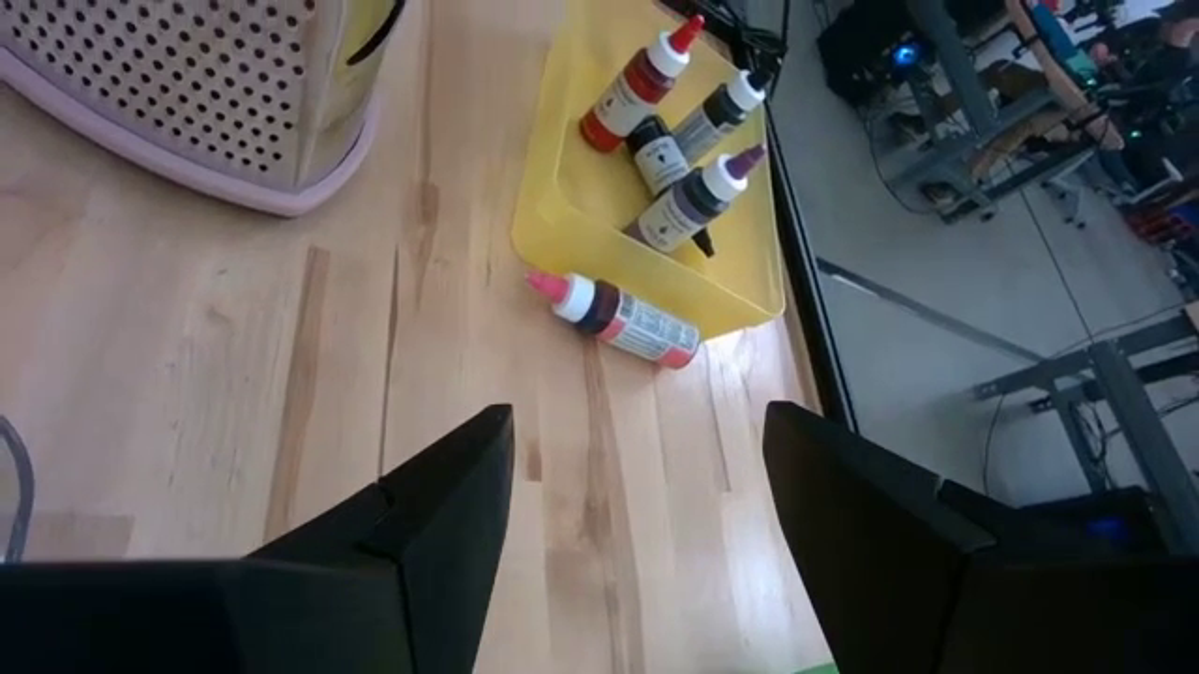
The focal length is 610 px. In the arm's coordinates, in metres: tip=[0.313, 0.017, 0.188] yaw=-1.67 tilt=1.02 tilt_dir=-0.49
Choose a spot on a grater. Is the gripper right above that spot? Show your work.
Grater: pixel (218, 87)
Spot straight below the gripper: (369, 588)
Error right in the picture ≈ -0.110 m
Error up in the picture ≈ 0.168 m
Picture right, in the arm's axes = (cos(yaw), sin(yaw)) = (cos(-1.67), sin(-1.67)) = (-0.099, -0.995)
Picture up, in the arm's axes = (-sin(yaw), cos(yaw)) = (0.995, -0.099)
Move = error right × picture right + error up × picture up = -0.110 × (-0.099, -0.995) + 0.168 × (0.995, -0.099) = (0.178, 0.093) m
Goal = tip + move = (0.313, 0.017) + (0.178, 0.093) = (0.491, 0.110) m
Distance to move = √(0.178² + 0.093²) = 0.201 m
Lined up (within 0.02 m)? 0.201 ≥ 0.02, so no
